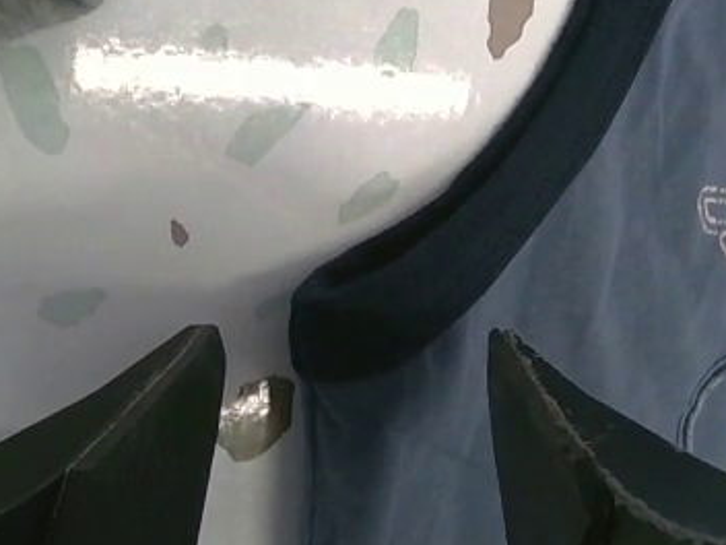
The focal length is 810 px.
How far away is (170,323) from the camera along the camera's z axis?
0.510ft

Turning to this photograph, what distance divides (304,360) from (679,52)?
0.118 metres

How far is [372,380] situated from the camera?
176 mm

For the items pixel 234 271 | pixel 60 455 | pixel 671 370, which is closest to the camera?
pixel 60 455

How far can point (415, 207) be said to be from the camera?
0.564ft

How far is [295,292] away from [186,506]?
0.052 meters

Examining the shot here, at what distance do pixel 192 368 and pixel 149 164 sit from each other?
4.2cm

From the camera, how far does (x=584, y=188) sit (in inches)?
7.45

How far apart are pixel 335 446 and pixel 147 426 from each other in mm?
77

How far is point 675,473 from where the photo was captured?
0.270ft

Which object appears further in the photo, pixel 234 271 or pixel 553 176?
pixel 553 176

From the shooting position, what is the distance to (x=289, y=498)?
0.574ft

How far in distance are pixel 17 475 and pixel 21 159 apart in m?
0.071

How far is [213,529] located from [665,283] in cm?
12.5

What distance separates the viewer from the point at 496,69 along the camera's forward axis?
17.2 cm

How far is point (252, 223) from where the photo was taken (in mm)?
158

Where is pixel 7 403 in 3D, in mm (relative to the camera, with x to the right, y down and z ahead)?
(-63, 23, 147)

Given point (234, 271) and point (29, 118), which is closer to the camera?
point (29, 118)

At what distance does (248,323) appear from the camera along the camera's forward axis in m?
0.162

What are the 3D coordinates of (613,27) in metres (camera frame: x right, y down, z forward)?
(0.058, -0.056, 0.179)

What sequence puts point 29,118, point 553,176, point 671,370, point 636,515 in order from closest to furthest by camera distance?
point 636,515, point 29,118, point 553,176, point 671,370

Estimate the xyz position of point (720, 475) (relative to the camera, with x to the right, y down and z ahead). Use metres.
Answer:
(0.037, 0.021, 0.083)
